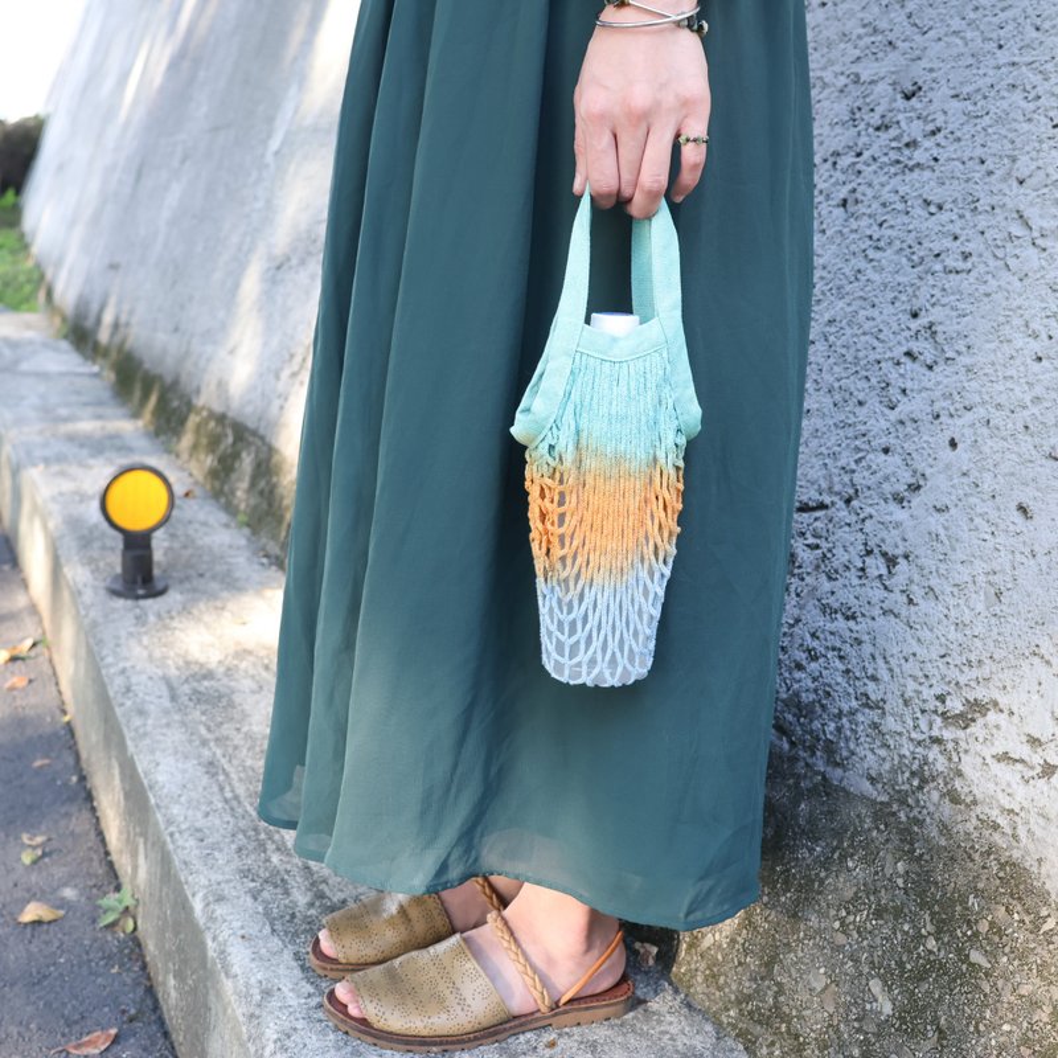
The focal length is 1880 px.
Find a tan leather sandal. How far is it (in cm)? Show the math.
Position in the image: (385, 930)
Edges: (308, 956), (496, 893)
Apparent span = √((496 − 308)² + (956 − 893)²) = 198 px
Actual span ≈ 16.0 cm
Depth = focal length × actual span ÷ apparent span = 1880 × 16.0 ÷ 198 = 151.9 cm
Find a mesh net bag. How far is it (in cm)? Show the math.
Position in the image: (610, 462)
Edges: (590, 684), (634, 220)
Apparent span = √((634 − 590)² + (684 − 220)²) = 466 px
Actual span ≈ 31.3 cm
Depth = focal length × actual span ÷ apparent span = 1880 × 31.3 ÷ 466 = 126.3 cm
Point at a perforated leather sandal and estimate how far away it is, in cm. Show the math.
Position in the image: (463, 999)
Edges: (323, 1007), (632, 988)
Apparent span = √((632 − 323)² + (1007 − 988)²) = 310 px
Actual span ≈ 23.7 cm
Depth = focal length × actual span ÷ apparent span = 1880 × 23.7 ÷ 310 = 143.7 cm
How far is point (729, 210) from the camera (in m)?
1.318
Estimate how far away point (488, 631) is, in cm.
134.7
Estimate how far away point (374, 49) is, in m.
1.377
